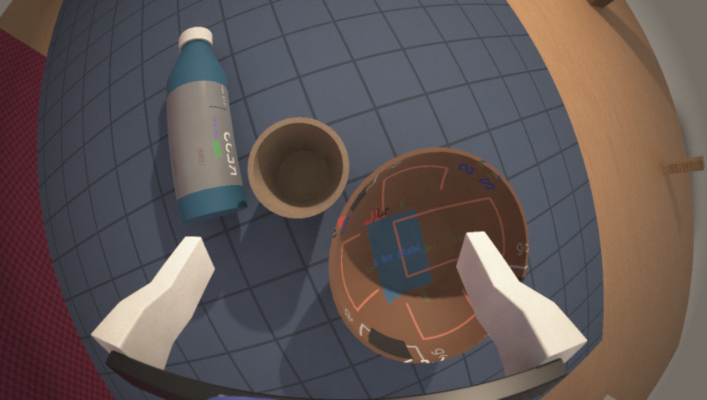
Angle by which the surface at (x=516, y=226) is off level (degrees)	78 degrees
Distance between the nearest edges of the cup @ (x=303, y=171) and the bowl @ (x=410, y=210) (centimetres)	0.6 centimeters
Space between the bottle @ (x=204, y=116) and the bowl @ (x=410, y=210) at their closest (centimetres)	6.6 centimeters
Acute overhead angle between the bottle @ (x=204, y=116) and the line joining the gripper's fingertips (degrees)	77 degrees
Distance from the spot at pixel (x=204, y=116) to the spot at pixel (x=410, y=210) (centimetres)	16.2 centimeters
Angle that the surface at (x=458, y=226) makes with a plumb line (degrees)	43 degrees
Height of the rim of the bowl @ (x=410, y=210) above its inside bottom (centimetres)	5.4 centimeters
